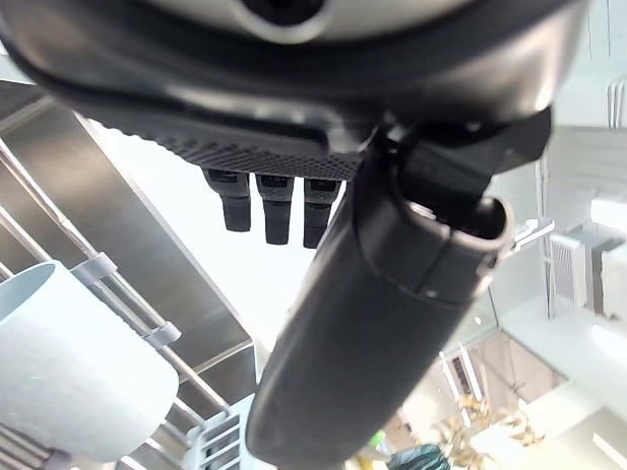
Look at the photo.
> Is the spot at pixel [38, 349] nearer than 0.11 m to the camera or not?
No
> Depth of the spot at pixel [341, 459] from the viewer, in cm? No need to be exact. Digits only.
9
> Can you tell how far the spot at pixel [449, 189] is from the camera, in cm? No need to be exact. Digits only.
6
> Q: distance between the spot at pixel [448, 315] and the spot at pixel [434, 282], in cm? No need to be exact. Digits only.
1
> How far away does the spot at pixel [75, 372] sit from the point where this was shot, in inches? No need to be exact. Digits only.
8
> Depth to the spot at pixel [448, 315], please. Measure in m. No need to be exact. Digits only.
0.07
